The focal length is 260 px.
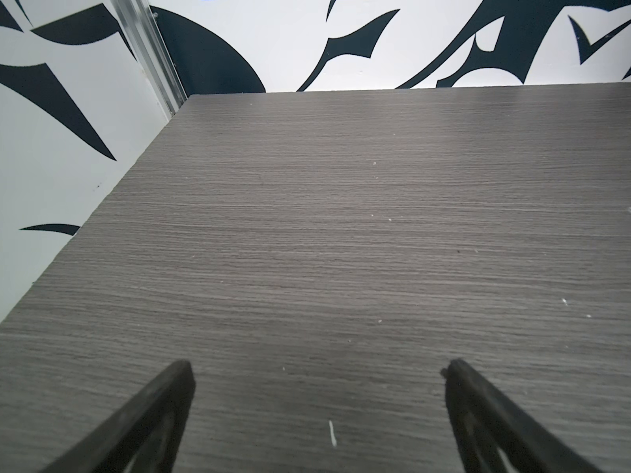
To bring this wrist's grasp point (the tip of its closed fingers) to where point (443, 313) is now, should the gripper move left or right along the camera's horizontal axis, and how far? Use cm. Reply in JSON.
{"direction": "right", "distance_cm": 8.3}

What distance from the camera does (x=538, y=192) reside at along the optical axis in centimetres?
22.8

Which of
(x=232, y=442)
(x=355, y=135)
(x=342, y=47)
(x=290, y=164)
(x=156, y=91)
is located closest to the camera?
(x=232, y=442)

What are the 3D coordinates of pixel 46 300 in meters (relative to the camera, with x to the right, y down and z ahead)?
(-0.207, 0.045, 0.205)

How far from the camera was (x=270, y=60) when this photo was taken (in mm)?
391

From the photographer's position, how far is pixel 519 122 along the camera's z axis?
0.967 ft

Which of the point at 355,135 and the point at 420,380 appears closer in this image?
the point at 420,380

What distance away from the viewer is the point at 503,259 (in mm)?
191

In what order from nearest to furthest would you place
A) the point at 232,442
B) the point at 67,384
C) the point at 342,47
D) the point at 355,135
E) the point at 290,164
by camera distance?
the point at 232,442 < the point at 67,384 < the point at 290,164 < the point at 355,135 < the point at 342,47

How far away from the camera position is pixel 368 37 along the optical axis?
359 mm

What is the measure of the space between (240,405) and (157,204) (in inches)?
7.81

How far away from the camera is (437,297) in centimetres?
17.8

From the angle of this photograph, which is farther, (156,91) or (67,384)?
(156,91)

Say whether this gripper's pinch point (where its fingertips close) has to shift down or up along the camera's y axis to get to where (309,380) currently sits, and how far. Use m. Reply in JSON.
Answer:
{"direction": "down", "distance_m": 0.030}

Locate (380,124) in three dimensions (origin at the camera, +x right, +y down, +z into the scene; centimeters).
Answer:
(7.9, -12.7, 31.5)

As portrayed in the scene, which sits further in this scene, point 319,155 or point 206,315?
point 319,155

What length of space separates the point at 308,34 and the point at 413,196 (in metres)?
0.28

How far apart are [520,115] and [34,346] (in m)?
0.49

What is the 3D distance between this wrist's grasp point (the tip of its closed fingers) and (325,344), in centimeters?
7.2

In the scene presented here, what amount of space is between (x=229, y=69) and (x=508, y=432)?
0.48 meters

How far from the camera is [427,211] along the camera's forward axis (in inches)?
8.86

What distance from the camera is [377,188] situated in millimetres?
247

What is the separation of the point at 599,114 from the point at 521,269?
0.827 ft

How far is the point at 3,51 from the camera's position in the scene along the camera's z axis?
23.7 cm

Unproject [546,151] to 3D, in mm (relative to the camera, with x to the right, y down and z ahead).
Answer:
(230, -80, 261)

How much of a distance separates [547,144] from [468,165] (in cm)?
9.1

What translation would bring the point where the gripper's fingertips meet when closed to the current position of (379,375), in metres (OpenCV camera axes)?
(0.037, 0.026, 0.058)
